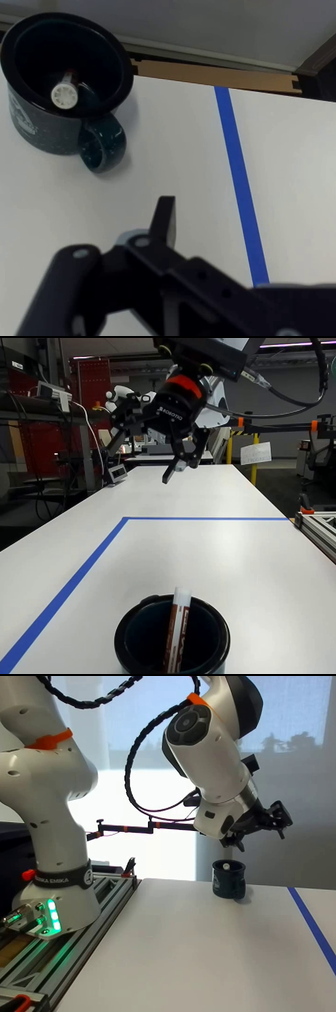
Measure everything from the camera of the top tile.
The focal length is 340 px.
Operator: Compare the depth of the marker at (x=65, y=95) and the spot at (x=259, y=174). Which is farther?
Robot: The spot at (x=259, y=174).
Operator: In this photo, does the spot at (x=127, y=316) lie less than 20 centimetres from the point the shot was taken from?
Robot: No.
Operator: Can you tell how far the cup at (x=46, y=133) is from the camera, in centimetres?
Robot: 31.3 centimetres.
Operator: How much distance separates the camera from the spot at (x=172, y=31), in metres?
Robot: 1.385 metres.
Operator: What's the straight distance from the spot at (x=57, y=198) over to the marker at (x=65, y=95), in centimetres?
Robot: 11.5 centimetres.
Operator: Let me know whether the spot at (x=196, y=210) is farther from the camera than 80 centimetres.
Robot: No.
